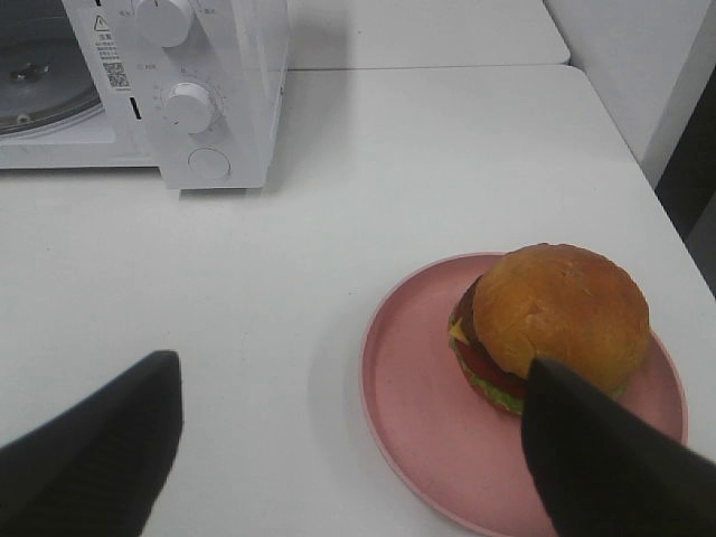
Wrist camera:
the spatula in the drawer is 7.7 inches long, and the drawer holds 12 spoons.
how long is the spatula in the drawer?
the spatula is 7.7 inches long.
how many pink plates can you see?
just one
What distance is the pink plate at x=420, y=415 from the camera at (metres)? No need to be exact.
0.36m
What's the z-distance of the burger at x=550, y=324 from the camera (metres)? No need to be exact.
0.32m
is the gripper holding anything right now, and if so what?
nothing, it's empty
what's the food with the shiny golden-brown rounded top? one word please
burger
